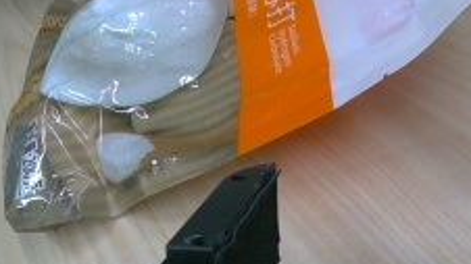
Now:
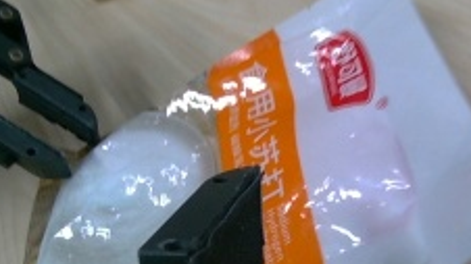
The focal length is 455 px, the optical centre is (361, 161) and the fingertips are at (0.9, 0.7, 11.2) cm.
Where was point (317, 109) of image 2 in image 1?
out of view
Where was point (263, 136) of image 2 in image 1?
out of view
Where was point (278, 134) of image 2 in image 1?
out of view
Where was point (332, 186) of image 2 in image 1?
[341, 10]
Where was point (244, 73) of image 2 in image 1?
out of view
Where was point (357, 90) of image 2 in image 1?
out of view
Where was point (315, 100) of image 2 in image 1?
out of view
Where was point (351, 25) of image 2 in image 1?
out of view
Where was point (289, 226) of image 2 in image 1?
[299, 41]
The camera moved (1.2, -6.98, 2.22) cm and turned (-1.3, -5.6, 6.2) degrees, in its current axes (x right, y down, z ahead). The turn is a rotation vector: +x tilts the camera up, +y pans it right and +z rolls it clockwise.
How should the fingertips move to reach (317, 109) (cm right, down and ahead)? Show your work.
Match in image 1: out of view, so can't triangulate
Depth ≈ 17.3 cm
Right of the camera = (x - centre x) × depth / focal length = (317 - 361) × 17.3 / 455 = -1.7 cm
Down from the camera = (y - centre y) × depth / focal length = (109 - 161) × 17.3 / 455 = -2.0 cm
From the fingertips = (right, down, depth) - fingertips = (-1.7, -2.0, 17.3) - (0.9, 0.7, 11.2) = (-2.6, -2.7, 6.1) cm
Is that point where the fingertips would close? no
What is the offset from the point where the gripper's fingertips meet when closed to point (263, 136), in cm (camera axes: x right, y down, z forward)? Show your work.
Match in image 1: out of view, so can't triangulate
Depth ≈ 17.6 cm
Right of the camera = (x - centre x) × depth / focal length = (263 - 361) × 17.6 / 455 = -3.8 cm
Down from the camera = (y - centre y) × depth / focal length = (136 - 161) × 17.6 / 455 = -1.0 cm
From the fingertips = (right, down, depth) - fingertips = (-3.8, -1.0, 17.6) - (0.9, 0.7, 11.2) = (-4.7, -1.7, 6.4) cm
Is that point where the fingertips would close? no
